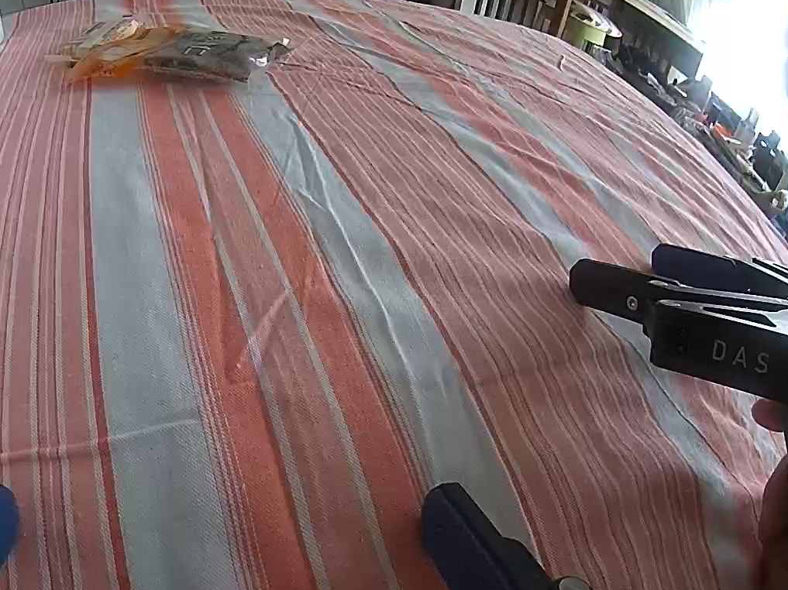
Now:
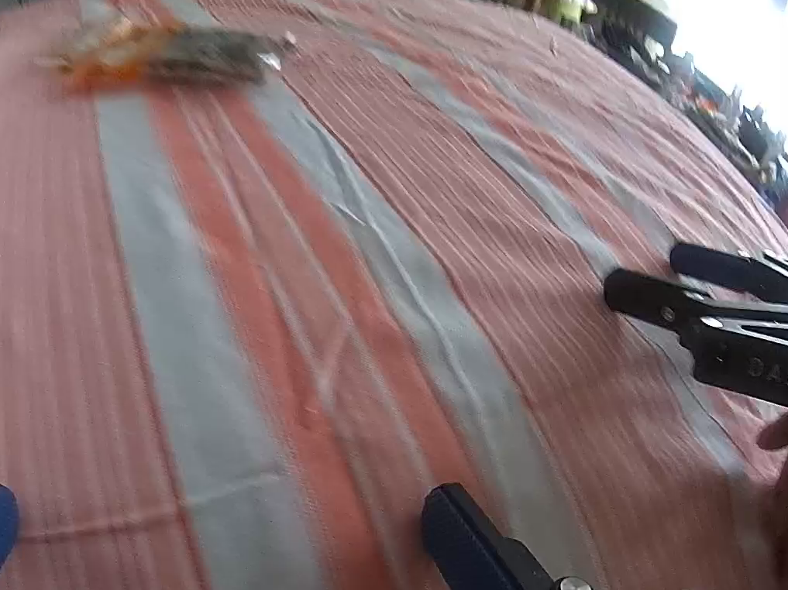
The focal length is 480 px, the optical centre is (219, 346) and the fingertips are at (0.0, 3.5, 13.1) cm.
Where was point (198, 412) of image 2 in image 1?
[131, 360]
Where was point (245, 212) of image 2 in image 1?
[209, 193]
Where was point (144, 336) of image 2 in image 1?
[96, 294]
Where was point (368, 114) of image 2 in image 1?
[348, 112]
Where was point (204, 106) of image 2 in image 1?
[191, 101]
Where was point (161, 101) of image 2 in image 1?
[153, 95]
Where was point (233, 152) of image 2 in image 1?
[209, 142]
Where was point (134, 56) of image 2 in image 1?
[132, 53]
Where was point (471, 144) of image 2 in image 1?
[450, 143]
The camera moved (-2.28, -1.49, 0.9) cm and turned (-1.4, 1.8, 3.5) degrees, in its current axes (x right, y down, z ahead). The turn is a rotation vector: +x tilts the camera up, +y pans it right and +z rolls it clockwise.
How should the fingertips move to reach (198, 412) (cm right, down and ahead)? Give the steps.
In image 1: (131, 360)
Lens distortion: small
Corrected for the turn = (131, 360) rotated by (1.4, -1.8, -3.5) degrees = (116, 354)
Parallax in x = 116 - 198 = -82 px
Pixels from centre = 116 - 219 = -103 px
Depth = (focal length * move right - pixels from centre * move ahead) / parallax = (480 * (-2.28) - (-103) * 0.9) / (-82) = (-1094.4 - (-92.7)) / (-82) = -1001.7 / (-82) = 12.2 cm
Right of the camera = (x - centre x) * depth / focal length = (198 - 219) * 12.2 / 480 = -0.5 cm
Down from the camera = (y - centre y) * depth / focal length = (412 - 346) * 12.2 / 480 = 1.7 cm
From the fingertips = (right, down, depth) - fingertips = (-0.5, 1.7, 12.2) - (0.0, 3.5, 13.1) = (-0.5, -1.8, -0.9) cm
Would closing now pinch that exact spot? no
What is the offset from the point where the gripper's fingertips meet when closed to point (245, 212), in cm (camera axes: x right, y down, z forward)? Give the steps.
In image 1: (209, 193)
Lens distortion: small
Corrected for the turn = (209, 193) rotated by (1.4, -1.8, -3.5) degrees = (184, 181)
Parallax in x = 184 - 245 = -61 px
Pixels from centre = 184 - 219 = -35 px
Depth = (focal length * move right - pixels from centre * move ahead) / parallax = (480 * (-2.28) - (-35) * 0.9) / (-61) = (-1094.4 - (-31.5)) / (-61) = -1062.9 / (-61) = 17.4 cm
Right of the camera ~ 1.0 cm
Down from the camera ~ -5.0 cm
From the fingertips = (right, down, depth) - fingertips = (1.0, -5.0, 17.4) - (0.0, 3.5, 13.1) = (1.0, -8.5, 4.3) cm
Would closing now pinch that exact spot? no
